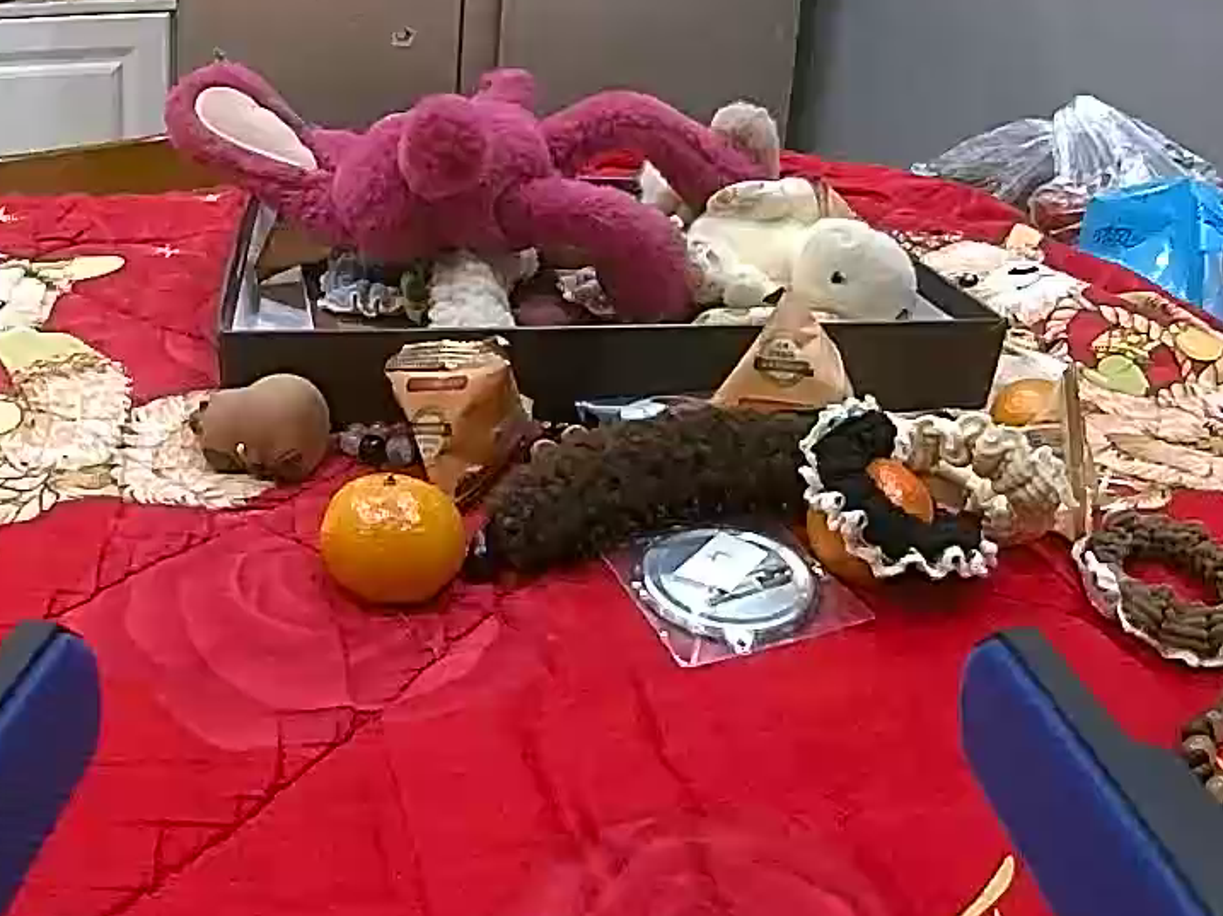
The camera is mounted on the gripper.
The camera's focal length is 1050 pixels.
For the tangerine @ (391, 536), the width is 4.0 cm.
The range from the camera to the tangerine @ (391, 536) is 27.5 cm.
